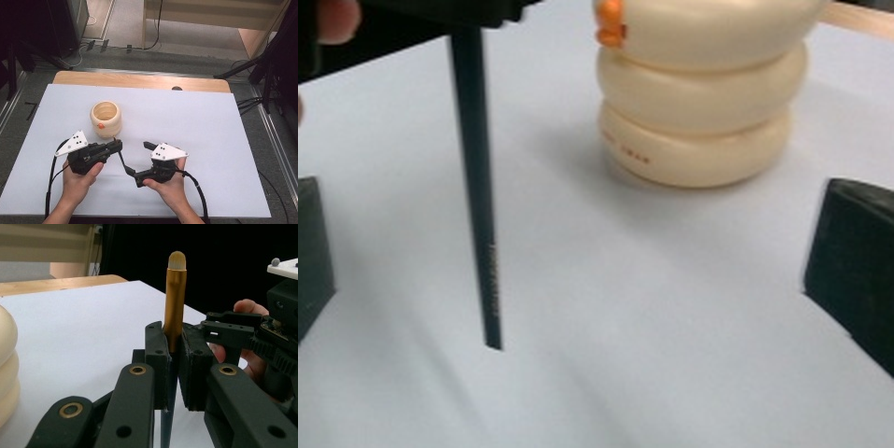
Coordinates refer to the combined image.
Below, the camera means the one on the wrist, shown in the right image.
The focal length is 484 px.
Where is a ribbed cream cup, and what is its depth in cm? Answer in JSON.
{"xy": [703, 67], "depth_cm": 20.3}
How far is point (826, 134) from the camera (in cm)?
27.6
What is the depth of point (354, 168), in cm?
30.8
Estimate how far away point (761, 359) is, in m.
0.178
